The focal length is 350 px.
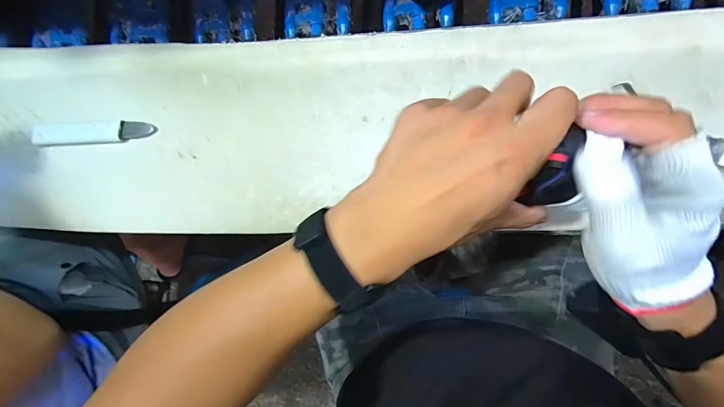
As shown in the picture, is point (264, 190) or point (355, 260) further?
point (264, 190)

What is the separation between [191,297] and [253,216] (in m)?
0.185

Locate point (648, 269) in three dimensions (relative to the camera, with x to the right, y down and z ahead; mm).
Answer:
(172, 40, 213)

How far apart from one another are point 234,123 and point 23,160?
0.952 ft

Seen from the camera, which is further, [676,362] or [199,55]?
[199,55]

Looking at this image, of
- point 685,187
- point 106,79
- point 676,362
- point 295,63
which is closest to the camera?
point 685,187

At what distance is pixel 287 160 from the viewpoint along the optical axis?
16.56 inches

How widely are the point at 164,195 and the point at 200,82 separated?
0.483ft

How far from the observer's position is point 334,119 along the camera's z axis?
414mm

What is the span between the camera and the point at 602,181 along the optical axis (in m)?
0.208

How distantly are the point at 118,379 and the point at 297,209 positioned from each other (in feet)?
0.743

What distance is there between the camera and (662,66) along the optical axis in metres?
0.364

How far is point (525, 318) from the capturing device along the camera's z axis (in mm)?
486

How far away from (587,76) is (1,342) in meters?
0.740

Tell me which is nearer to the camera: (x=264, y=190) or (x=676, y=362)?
(x=676, y=362)

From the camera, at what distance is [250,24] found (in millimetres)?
509

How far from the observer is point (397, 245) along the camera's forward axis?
0.215 metres

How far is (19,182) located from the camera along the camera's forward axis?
473 millimetres

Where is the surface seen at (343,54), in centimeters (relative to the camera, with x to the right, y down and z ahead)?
(-2.1, -17.4, 41.3)

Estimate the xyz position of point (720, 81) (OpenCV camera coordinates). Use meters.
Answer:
(0.359, -0.122, 0.355)

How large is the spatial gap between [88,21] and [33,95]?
0.172m

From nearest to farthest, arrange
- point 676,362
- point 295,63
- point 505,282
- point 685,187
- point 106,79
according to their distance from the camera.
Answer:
point 685,187 → point 676,362 → point 295,63 → point 106,79 → point 505,282

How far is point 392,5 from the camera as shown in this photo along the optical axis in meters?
0.477
